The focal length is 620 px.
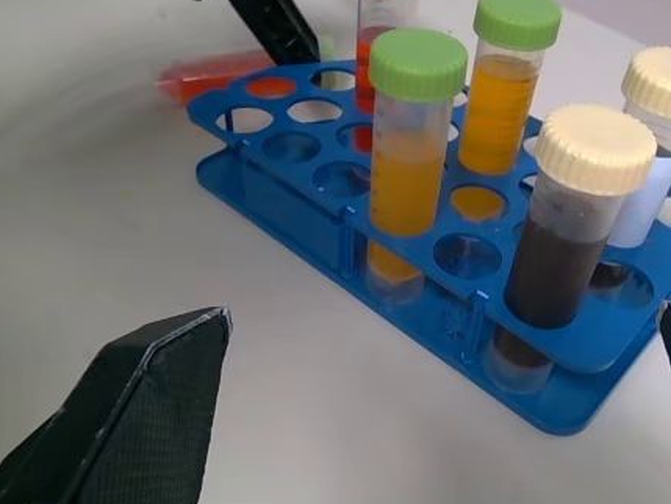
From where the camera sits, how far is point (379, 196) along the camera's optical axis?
0.249 meters

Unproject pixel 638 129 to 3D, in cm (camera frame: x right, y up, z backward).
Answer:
(9.1, 3.7, -18.0)

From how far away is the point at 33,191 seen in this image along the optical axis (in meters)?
0.338

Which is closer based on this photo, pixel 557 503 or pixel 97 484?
pixel 97 484

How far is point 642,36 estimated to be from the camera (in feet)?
1.670

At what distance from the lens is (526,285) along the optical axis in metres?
0.212

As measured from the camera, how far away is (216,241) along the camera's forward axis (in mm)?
313

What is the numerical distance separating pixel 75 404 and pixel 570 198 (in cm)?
15.4

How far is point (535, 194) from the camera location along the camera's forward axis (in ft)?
0.633

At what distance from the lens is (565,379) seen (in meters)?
0.247

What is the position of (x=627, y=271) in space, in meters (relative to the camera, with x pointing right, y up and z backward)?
(0.120, -0.008, -0.244)

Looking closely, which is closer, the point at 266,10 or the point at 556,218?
the point at 556,218

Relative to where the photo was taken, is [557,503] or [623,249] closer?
[557,503]

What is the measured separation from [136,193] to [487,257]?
0.632 ft

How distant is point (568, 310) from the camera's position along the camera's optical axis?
8.34 inches

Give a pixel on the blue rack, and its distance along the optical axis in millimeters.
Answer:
(441, 251), 251 millimeters

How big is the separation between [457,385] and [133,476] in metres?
0.200

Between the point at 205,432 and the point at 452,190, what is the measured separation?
0.213 metres
